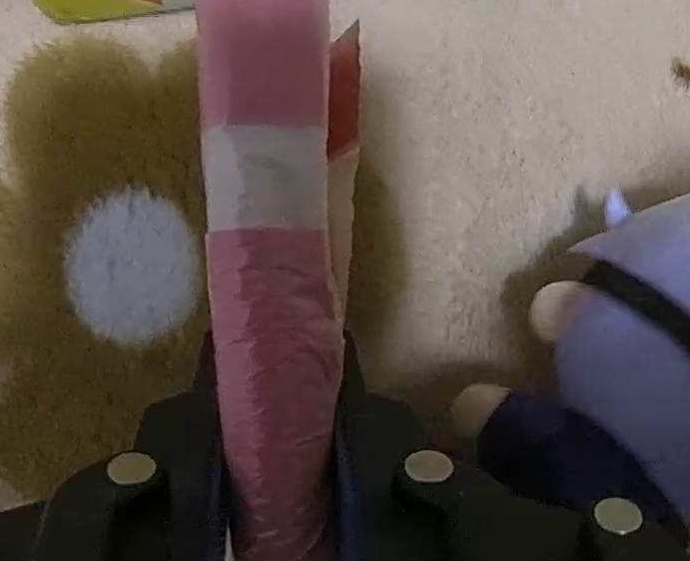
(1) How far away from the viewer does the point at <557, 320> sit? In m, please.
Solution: 0.119 m
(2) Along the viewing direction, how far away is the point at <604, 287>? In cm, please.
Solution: 10.7 cm
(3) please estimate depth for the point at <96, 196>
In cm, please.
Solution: 13.7 cm
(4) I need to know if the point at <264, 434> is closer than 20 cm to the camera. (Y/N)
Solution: Y
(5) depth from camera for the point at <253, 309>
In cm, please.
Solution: 8.7 cm
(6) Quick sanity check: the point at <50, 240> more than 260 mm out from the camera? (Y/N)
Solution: N
